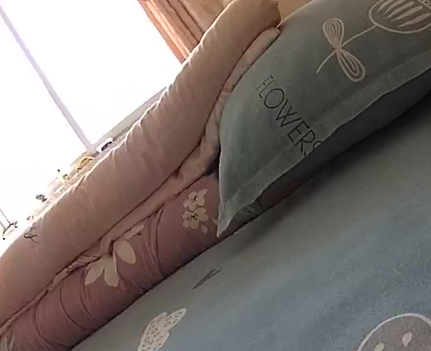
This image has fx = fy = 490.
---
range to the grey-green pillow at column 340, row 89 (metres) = 0.59
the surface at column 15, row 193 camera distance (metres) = 2.69
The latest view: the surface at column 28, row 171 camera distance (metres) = 2.66
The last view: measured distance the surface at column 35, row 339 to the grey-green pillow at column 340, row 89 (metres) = 0.68
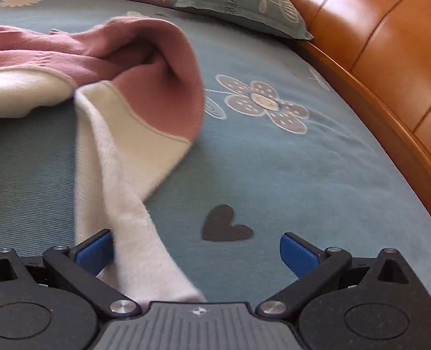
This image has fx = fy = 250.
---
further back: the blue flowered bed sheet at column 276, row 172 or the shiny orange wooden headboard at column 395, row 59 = shiny orange wooden headboard
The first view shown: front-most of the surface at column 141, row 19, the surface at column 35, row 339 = surface at column 35, row 339
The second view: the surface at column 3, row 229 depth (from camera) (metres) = 0.12
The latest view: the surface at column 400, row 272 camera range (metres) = 0.07
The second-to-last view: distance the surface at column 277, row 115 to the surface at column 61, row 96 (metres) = 2.20
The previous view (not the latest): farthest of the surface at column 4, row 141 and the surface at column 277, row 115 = surface at column 4, row 141
